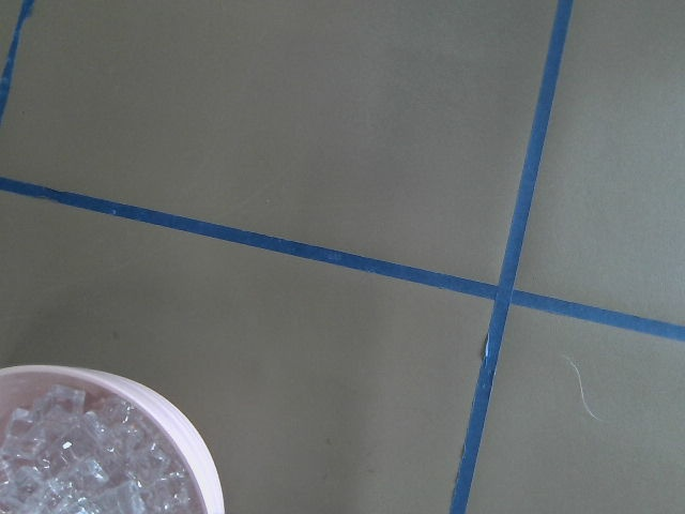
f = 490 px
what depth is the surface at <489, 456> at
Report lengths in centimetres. That's 33.9 centimetres.
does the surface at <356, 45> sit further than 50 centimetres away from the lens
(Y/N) N
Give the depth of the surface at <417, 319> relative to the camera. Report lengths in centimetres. 34.8 centimetres from the camera.
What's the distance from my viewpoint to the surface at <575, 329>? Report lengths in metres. That's 0.340 metres.
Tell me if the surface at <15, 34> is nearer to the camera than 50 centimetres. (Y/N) Y
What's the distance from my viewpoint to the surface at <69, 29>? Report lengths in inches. 15.1 inches.
